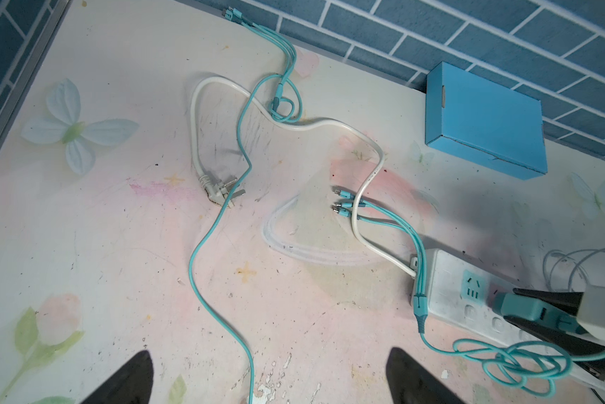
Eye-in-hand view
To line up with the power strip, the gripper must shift right.
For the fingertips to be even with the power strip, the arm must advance 0.164 m.
